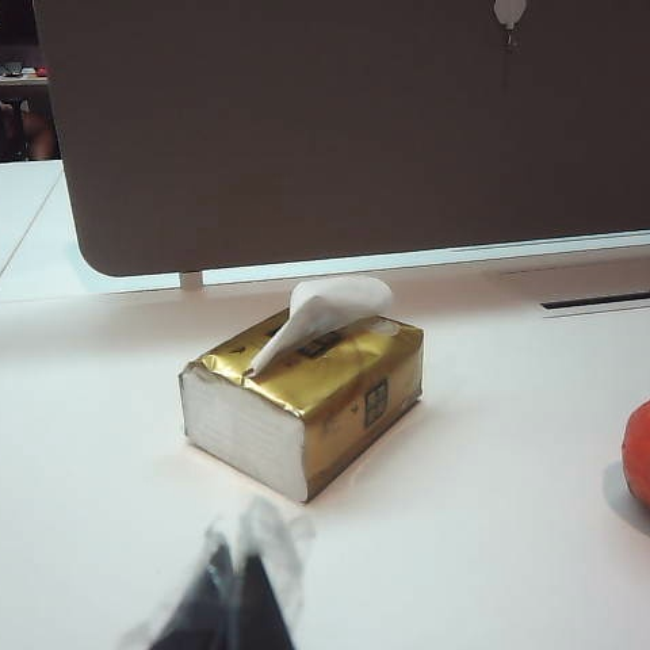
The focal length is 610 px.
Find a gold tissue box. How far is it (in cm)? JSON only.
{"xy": [290, 425], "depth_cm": 32.8}
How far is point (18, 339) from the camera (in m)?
0.54
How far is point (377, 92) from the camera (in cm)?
57.0
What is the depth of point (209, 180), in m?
0.57
